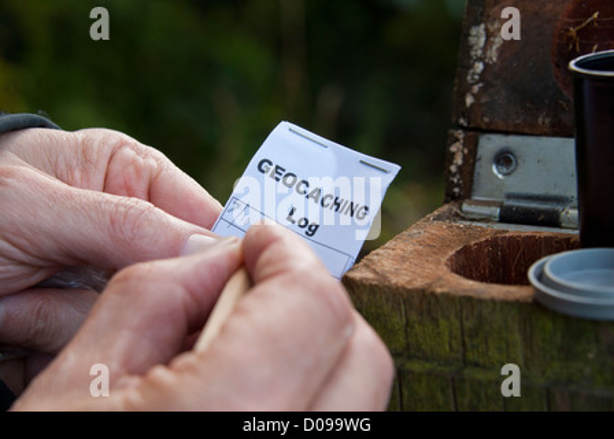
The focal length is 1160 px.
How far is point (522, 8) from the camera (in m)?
0.37
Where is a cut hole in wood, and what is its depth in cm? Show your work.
Pixel: (506, 257)
Edges: (450, 269), (577, 242)
Size in the image = √((577 − 450)² + (269 − 242)²) = 130 px
True size ≈ 3.7 cm
Depth = focal length × true size ÷ size in the image = 1160 × 3.7 ÷ 130 = 33.0 cm
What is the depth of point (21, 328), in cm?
35.0
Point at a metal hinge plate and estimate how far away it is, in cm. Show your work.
Pixel: (524, 181)
Edges: (473, 177), (576, 185)
Size in the image = √((576 − 473)² + (185 − 177)²) = 103 px
True size ≈ 3.3 cm
Depth = focal length × true size ÷ size in the image = 1160 × 3.3 ÷ 103 = 37.2 cm
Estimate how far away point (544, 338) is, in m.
0.27
